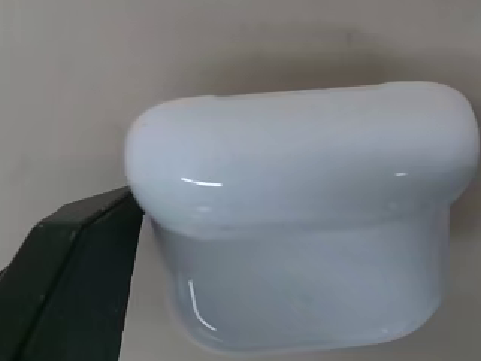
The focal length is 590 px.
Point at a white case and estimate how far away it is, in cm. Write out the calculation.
Pixel: (300, 214)
Edge pixels: (154, 231), (449, 209)
Size in the image = √((449 - 154)² + (231 - 209)²) = 296 px
Physical size ≈ 4.5 cm
Depth = focal length · physical size / size in the image = 590 · 4.5 / 296 = 9.0 cm
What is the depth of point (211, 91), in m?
0.098
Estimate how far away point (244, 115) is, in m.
0.081
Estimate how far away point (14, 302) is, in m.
0.064
